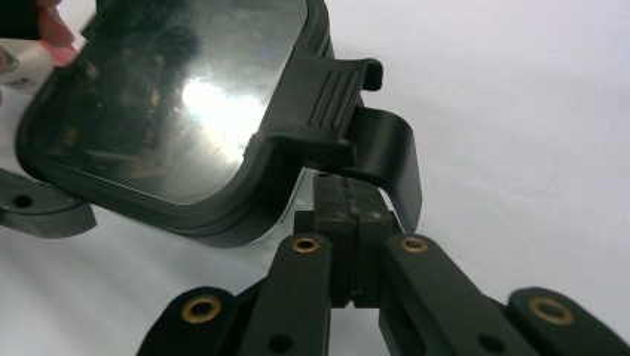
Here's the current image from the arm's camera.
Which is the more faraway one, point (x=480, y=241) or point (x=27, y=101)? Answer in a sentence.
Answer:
The farther one is point (x=27, y=101).
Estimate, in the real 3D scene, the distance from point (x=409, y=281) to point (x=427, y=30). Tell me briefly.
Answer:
About 16.7 cm apart.
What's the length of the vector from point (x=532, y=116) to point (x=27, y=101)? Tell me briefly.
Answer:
Estimated: 33.4 cm.
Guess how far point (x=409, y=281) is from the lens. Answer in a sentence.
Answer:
Its depth is about 5.9 cm.
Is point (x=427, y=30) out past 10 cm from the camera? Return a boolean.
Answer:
True
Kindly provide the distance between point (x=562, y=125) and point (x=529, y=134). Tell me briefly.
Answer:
Looks like 1.4 cm.
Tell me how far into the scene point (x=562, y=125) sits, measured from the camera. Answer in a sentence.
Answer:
I'd estimate 14.2 cm.
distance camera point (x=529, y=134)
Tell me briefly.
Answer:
Somewhere near 14.4 cm.
